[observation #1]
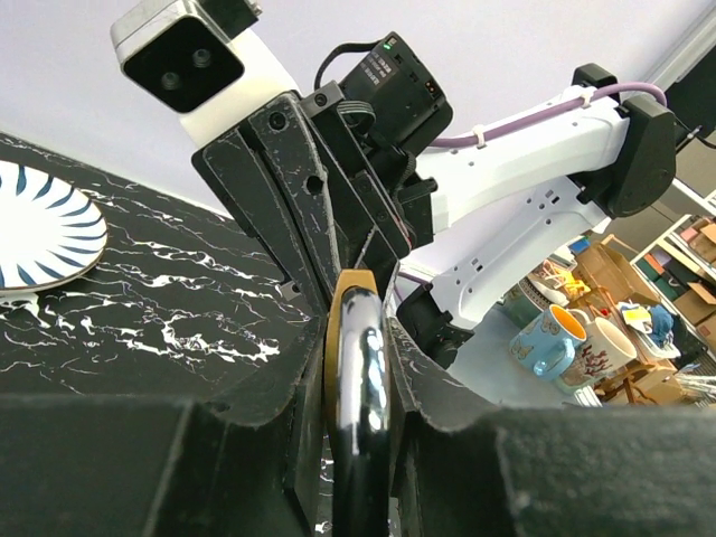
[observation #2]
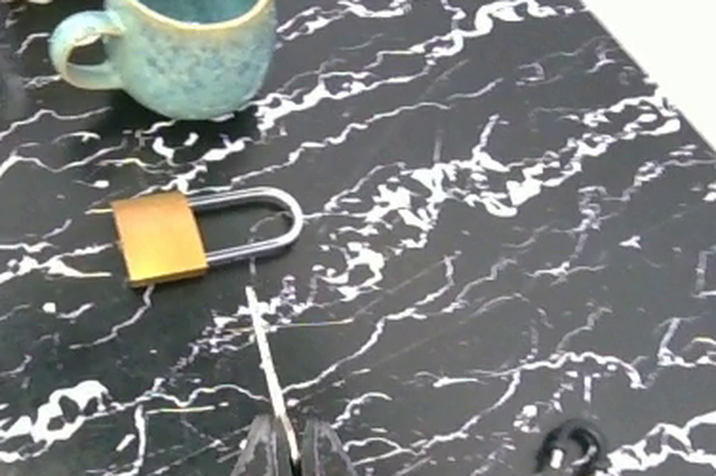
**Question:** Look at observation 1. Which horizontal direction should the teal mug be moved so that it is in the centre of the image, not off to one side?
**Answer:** left

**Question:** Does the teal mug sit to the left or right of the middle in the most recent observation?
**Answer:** left

